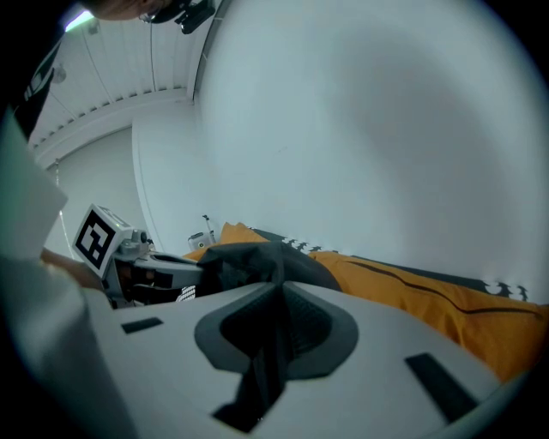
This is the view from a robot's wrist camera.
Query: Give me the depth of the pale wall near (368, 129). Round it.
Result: ~22 centimeters.
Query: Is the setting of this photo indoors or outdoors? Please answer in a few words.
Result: Indoors, in a pale-walled room
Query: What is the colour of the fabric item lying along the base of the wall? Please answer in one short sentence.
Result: The fabric item is orange.
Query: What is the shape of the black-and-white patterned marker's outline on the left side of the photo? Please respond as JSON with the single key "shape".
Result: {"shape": "square"}
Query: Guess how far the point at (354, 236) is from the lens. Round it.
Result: ~33 centimeters.
